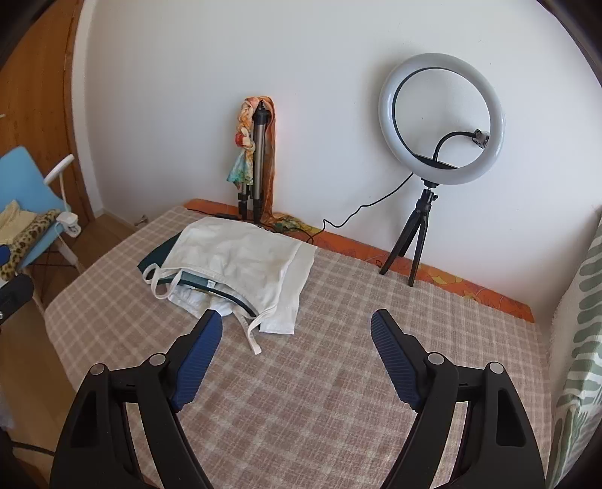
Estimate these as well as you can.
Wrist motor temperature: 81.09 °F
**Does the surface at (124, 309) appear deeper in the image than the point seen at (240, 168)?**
no

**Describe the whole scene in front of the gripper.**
A surface covered with a checkered cloth stands against a white wall, with a ring light on a black tripod and a pile of white fabric bags on top. A folded tripod draped with a colorful cloth leans near the wall, and a blue chair is on the left. Two dark gripper fingers reach in from the bottom of the view.

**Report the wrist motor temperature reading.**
The wrist motor temperature is 81.09 °F.

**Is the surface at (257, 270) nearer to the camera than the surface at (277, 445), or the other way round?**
The surface at (277, 445) is in front.

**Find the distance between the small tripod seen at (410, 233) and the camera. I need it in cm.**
It's roughly 42.8 centimetres from the lens.

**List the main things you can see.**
Ring light, tripods, white fabric bags, checkered cloth, blue chair, colorful cloth

